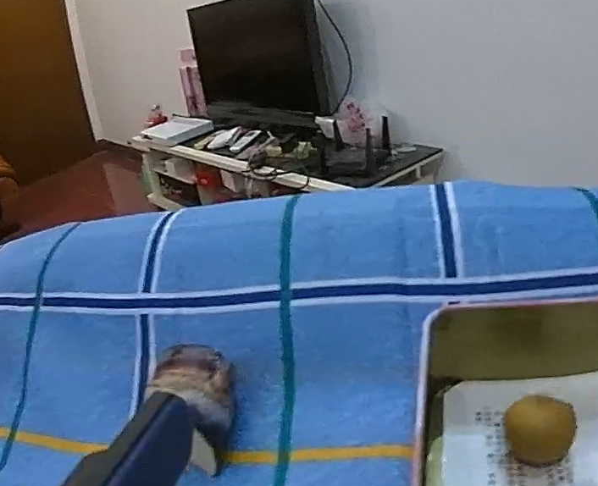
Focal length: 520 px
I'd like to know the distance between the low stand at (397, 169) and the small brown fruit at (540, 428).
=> 1.271 m
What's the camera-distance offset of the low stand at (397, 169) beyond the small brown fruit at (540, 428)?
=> 1.229 m
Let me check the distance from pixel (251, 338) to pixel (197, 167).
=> 1.940 m
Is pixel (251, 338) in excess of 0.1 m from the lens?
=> yes
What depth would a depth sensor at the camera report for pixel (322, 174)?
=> 1.409 m
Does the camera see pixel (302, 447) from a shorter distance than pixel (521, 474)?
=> no
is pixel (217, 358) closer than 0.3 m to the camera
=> yes
